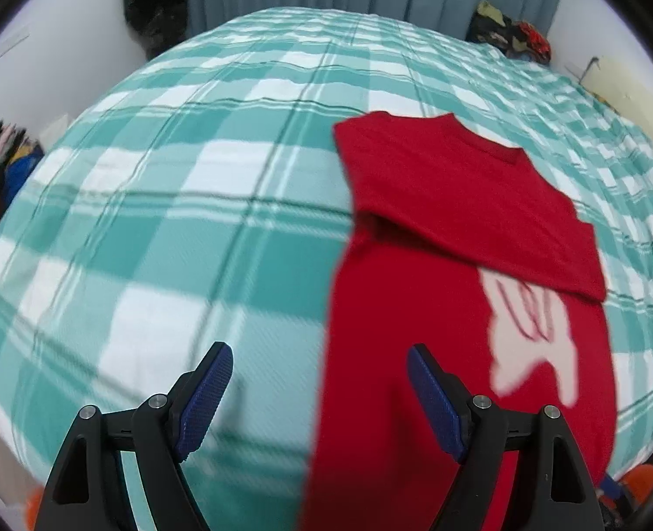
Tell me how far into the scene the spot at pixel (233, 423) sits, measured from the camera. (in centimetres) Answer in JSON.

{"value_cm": 12.2}

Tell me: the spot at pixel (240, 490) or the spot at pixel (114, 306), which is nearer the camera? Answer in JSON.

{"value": "spot at pixel (240, 490)"}

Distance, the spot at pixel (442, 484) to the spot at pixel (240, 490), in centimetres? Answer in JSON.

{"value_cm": 11.3}

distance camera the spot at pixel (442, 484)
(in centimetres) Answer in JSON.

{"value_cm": 10.5}

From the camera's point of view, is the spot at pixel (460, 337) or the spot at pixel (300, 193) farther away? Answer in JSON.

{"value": "spot at pixel (300, 193)"}

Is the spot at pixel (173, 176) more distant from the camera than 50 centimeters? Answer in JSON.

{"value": false}

